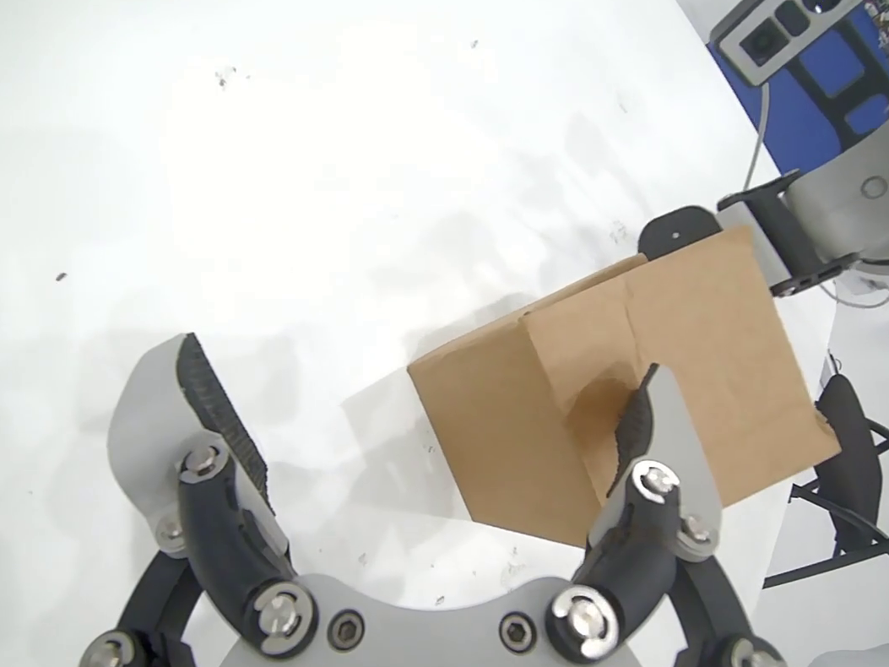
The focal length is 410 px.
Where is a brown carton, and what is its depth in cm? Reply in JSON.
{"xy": [524, 403], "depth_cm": 13.5}
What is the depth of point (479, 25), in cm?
27.7
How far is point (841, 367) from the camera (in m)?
2.277
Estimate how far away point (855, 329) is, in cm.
259.1
